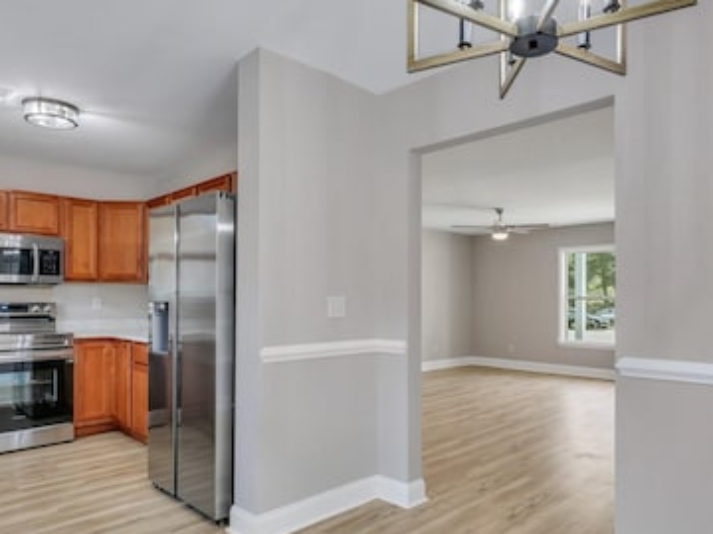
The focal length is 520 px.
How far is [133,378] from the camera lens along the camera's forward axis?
4756 millimetres

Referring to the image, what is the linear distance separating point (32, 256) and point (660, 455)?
4.99 m

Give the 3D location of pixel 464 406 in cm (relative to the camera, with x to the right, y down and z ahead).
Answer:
(128, 164, 585)

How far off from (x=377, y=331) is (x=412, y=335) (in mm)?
244

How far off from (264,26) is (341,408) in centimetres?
209

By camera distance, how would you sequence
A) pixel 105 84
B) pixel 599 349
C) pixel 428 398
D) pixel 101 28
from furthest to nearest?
pixel 599 349, pixel 428 398, pixel 105 84, pixel 101 28

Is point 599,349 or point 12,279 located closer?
point 12,279

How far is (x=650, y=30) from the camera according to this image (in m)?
2.11

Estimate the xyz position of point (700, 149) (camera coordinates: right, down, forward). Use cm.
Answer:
(137, -47, 196)

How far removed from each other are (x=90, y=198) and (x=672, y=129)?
16.8 feet

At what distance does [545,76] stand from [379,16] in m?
0.84

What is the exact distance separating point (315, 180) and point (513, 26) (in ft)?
6.57

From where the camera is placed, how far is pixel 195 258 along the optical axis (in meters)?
3.16

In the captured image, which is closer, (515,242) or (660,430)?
(660,430)

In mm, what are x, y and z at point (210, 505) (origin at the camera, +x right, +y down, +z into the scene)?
(-796, 1344, 2923)

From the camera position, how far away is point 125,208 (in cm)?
535

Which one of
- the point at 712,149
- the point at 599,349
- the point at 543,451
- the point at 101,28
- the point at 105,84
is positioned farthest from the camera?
the point at 599,349

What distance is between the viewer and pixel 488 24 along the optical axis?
3.42ft

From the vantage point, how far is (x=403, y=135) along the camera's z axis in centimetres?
322

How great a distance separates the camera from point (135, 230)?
5348mm

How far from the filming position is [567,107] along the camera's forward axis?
2.42 meters

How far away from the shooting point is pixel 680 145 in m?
2.01

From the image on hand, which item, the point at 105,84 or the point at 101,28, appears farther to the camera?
the point at 105,84
